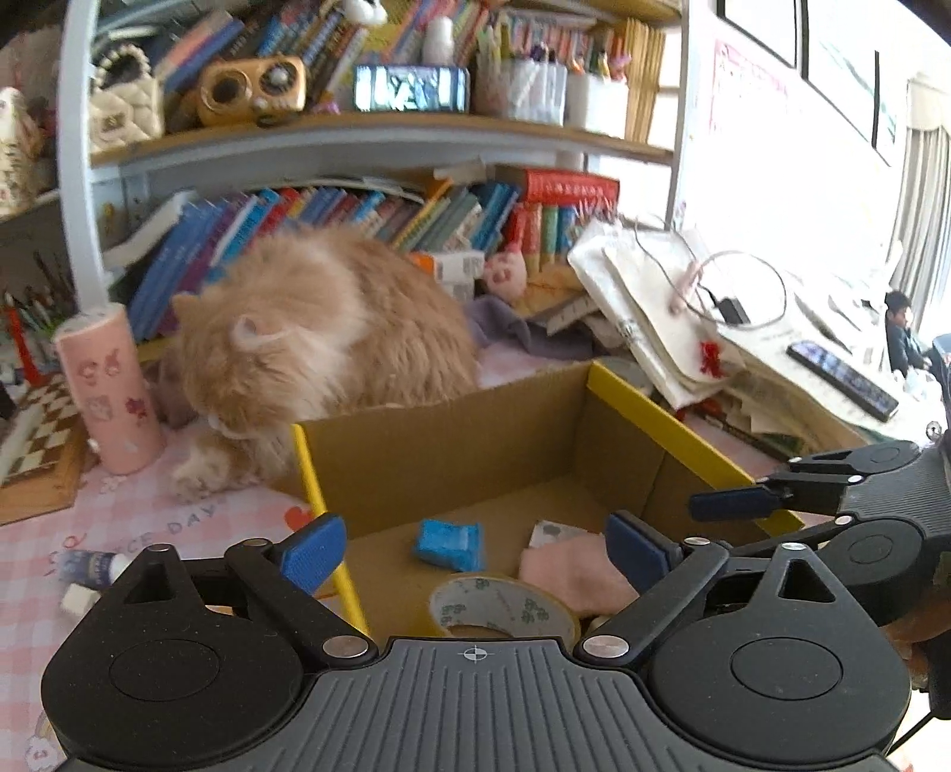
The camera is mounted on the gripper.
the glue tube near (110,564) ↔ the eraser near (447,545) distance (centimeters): 26.3
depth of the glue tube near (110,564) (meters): 0.232
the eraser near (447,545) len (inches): 1.9
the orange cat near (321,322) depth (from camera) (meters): 0.347
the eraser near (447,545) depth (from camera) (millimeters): 303
